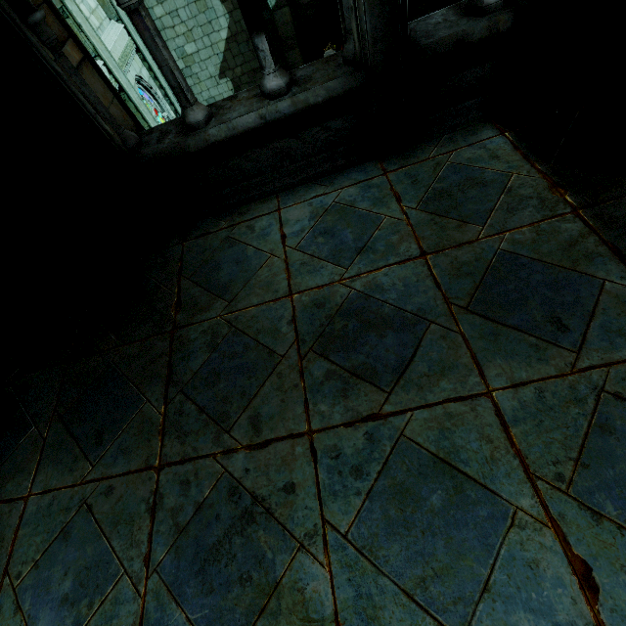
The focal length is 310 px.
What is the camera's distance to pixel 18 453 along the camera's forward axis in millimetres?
3156

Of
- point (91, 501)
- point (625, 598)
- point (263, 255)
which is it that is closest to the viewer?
point (625, 598)

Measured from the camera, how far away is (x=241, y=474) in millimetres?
2457

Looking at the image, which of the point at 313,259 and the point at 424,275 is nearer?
the point at 424,275

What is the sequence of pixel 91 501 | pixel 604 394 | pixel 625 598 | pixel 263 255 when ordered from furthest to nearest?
1. pixel 263 255
2. pixel 91 501
3. pixel 604 394
4. pixel 625 598

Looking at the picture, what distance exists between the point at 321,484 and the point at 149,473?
1.52 metres

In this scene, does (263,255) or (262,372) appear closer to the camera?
(262,372)

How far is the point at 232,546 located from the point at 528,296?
116 inches

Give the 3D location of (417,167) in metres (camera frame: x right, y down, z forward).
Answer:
(1.22, -1.70, 3.67)

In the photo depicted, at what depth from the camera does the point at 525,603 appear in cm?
171

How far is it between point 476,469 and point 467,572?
572 mm

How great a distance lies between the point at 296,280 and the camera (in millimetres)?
3307

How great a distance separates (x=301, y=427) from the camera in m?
2.51

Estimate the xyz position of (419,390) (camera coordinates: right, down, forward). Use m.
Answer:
(0.82, 0.60, 2.41)

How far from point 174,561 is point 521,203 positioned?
423cm

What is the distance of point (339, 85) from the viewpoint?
3.27 meters

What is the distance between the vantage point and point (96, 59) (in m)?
8.68

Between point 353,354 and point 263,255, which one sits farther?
point 263,255

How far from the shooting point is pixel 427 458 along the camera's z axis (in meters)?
2.17

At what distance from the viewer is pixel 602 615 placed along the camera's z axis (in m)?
1.61

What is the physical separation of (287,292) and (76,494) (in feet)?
8.54

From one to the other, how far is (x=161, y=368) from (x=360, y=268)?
7.44ft

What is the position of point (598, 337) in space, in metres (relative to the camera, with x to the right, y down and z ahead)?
(2.06, 0.18, 2.26)
